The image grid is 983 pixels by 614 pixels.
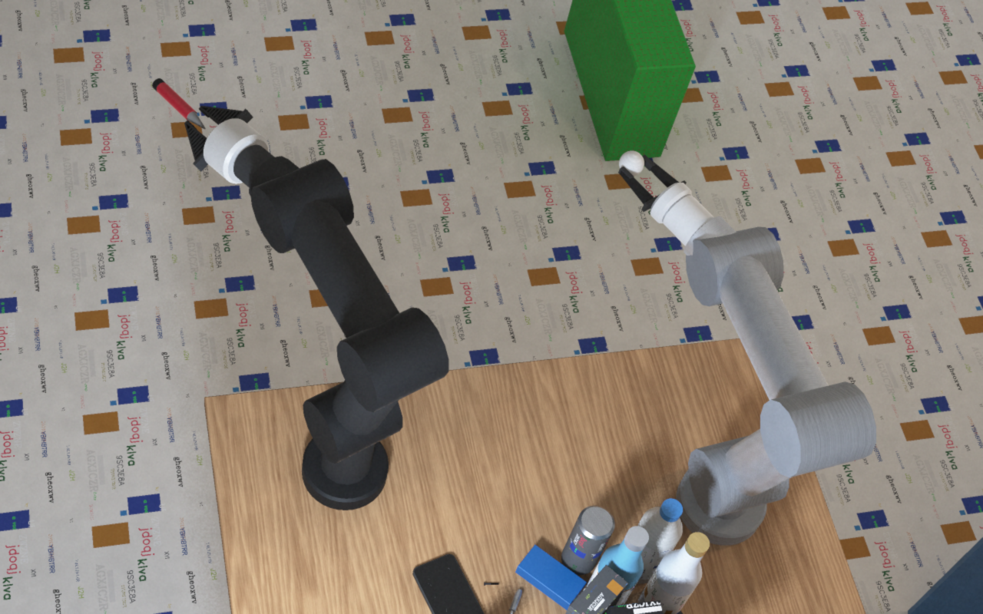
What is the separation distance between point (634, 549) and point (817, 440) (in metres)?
0.288

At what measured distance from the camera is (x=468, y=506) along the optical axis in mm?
2243

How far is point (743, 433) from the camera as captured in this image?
2.387 meters

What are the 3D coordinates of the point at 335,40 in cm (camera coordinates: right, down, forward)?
(-40.9, -70.2, 393.7)

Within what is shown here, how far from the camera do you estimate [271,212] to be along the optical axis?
198.6 cm

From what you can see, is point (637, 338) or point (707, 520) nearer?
point (707, 520)

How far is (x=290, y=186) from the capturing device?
1987mm

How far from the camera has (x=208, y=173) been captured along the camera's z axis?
3641 millimetres

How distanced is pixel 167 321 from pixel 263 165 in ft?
4.749

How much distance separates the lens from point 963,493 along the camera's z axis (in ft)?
11.369

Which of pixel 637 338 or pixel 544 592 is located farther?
pixel 637 338

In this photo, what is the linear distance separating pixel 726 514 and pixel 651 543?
187 mm

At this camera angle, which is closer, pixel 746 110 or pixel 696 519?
pixel 696 519

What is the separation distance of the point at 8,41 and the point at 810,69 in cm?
213.2

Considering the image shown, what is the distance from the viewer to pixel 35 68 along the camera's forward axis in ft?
12.257

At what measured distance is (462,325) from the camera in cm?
351.2

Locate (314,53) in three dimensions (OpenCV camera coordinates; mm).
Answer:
(-461, -661, 3901)
